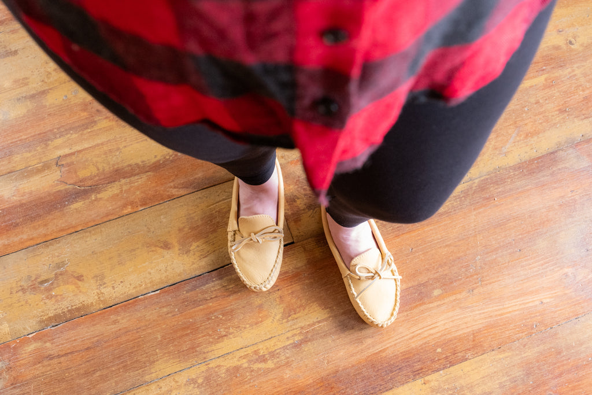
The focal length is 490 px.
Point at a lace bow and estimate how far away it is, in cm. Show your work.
Position in the image: (375, 273)
Opposite edges: (346, 276), (396, 266)
Span in pixels = sqrt((396 - 346)^2 + (276 - 266)^2) = 51 px
True span: about 8.4 cm
Distance = focal length * true span / span in pixels = 490 * 8.4 / 51 = 80.7 cm
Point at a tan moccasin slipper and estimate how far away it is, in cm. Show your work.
Position in the image: (256, 242)
Opposite edges: (255, 290), (276, 159)
Span in pixels = sqrt((276 - 255)^2 + (290 - 159)^2) = 133 px
True span: about 22.2 cm
Distance = focal length * true span / span in pixels = 490 * 22.2 / 133 = 81.8 cm
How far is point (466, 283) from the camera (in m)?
0.83
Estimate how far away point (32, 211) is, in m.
0.88
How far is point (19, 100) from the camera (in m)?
0.93
